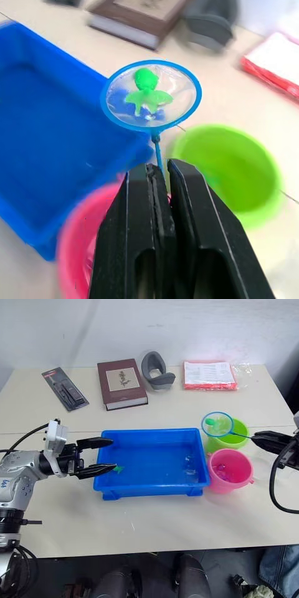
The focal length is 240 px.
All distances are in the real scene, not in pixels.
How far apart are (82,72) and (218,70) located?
270 mm

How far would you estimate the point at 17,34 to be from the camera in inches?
14.46

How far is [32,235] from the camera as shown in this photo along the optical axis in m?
0.20

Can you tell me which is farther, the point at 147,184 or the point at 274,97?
the point at 274,97

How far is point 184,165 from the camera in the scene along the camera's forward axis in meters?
0.08

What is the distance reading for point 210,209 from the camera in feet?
0.21

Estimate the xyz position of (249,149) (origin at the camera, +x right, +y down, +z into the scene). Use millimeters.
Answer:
(114, 0, 278)

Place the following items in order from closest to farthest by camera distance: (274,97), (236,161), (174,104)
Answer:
(174,104)
(236,161)
(274,97)

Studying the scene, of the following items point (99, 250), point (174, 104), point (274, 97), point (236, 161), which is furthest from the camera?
point (274, 97)

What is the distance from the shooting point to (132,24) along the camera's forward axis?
461 mm

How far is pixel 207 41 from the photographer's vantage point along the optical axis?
0.51m

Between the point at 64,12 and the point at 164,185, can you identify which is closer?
the point at 164,185

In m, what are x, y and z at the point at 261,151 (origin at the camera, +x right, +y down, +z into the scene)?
(0.123, 0.002, 0.269)

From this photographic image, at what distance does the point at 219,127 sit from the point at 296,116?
8.95 inches

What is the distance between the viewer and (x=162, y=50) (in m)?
0.48

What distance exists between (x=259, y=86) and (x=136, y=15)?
277 mm

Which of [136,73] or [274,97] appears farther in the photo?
[274,97]

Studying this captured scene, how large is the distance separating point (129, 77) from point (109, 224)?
140mm

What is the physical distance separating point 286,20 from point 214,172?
40.8 centimetres

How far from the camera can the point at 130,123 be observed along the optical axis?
0.17 meters

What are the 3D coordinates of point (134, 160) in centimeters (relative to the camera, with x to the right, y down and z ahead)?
(-1.8, 1.3, 28.4)

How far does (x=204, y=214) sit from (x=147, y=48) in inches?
18.55

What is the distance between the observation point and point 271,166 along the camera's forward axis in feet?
0.85
